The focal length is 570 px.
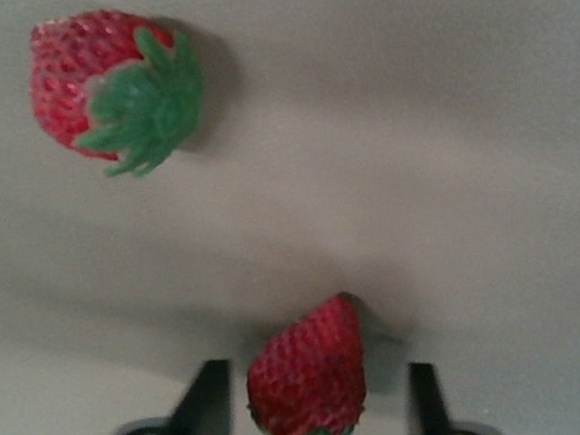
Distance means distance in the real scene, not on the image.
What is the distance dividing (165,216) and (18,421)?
98 millimetres

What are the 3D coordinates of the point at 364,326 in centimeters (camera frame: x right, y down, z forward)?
(2.1, 3.0, 15.7)

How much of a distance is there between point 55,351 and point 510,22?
0.155 metres

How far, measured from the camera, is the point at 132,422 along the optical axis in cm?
18.9

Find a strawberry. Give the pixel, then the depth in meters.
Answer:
[307, 379], 0.139 meters

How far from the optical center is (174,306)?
0.536ft

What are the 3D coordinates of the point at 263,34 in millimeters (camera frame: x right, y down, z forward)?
(-6, -39, 122)

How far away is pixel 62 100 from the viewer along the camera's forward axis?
11.0 cm

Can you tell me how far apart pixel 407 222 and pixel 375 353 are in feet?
0.143

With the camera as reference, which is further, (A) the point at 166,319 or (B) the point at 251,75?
(A) the point at 166,319

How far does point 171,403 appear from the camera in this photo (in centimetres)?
18.3

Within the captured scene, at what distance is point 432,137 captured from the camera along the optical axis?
0.127 meters

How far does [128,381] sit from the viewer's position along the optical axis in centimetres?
18.1

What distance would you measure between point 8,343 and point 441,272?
129 mm

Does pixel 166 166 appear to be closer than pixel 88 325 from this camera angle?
Yes

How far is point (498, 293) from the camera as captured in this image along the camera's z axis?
145mm

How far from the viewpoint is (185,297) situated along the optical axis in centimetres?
16.1

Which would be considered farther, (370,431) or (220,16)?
(370,431)
